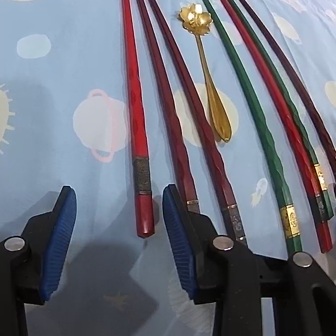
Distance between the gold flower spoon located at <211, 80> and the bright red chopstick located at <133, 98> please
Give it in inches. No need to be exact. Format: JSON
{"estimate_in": 2}
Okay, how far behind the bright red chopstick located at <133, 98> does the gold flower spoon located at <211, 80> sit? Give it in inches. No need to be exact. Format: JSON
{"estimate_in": 1}
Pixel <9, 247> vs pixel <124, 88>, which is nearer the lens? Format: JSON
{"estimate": "pixel <9, 247>"}
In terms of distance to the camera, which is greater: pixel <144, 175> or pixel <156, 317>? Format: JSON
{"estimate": "pixel <144, 175>"}
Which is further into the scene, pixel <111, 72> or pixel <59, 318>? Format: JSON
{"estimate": "pixel <111, 72>"}
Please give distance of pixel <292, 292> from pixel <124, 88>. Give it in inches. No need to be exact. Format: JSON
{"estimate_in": 5}
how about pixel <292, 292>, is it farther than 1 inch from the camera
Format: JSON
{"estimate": true}
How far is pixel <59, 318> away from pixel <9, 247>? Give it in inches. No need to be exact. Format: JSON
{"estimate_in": 2}
